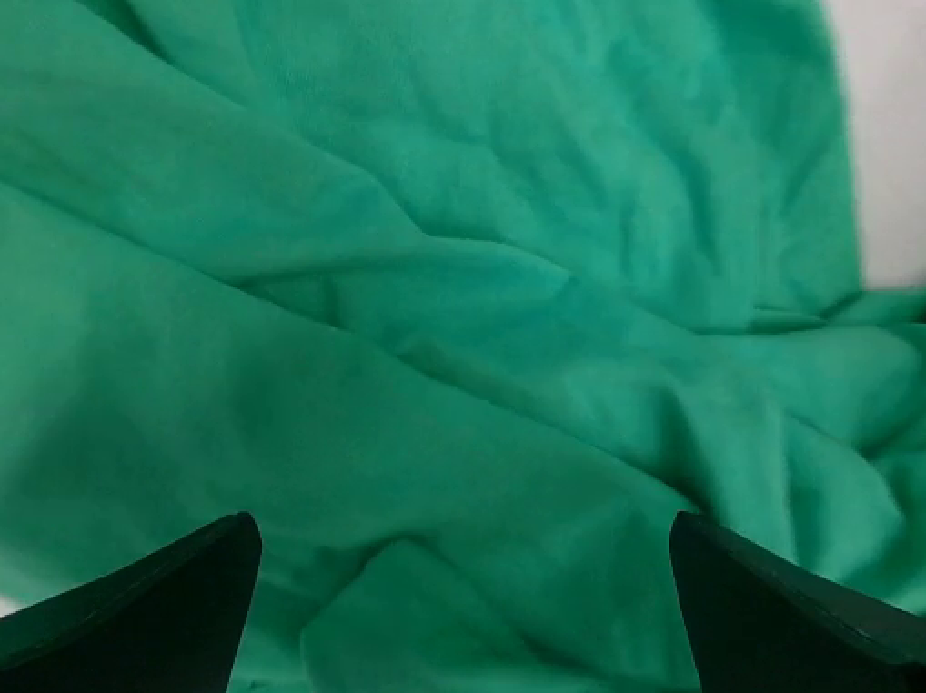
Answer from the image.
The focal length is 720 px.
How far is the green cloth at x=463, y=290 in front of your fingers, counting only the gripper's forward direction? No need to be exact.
About 4 centimeters, forward only.
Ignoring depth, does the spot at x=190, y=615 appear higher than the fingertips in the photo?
No.
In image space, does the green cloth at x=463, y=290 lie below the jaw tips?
No.
